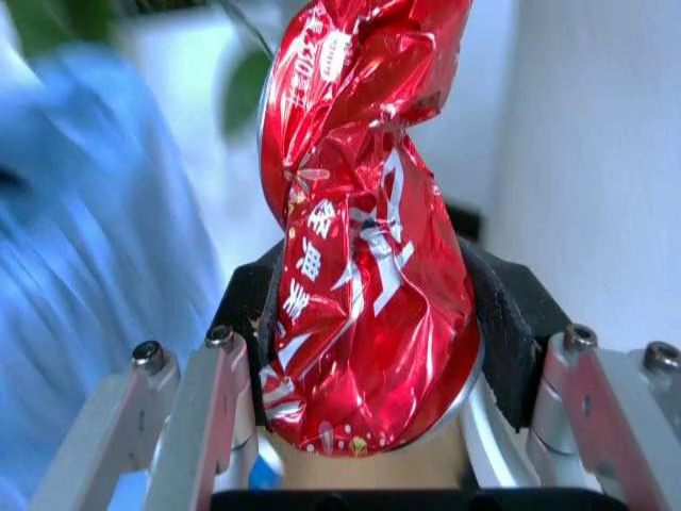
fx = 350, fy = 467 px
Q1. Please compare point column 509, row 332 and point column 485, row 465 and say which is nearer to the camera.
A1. point column 509, row 332

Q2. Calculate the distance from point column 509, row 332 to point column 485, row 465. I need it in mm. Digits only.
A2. 296

